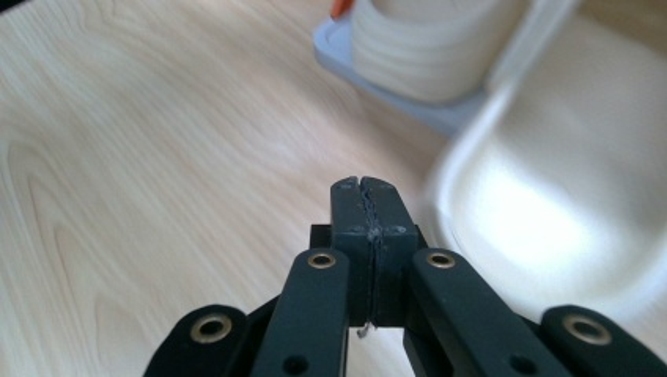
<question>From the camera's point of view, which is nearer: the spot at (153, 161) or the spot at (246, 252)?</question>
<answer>The spot at (246, 252)</answer>
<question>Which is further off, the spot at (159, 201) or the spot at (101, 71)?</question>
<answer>The spot at (101, 71)</answer>
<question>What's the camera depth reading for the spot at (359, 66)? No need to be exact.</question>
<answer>202 mm</answer>
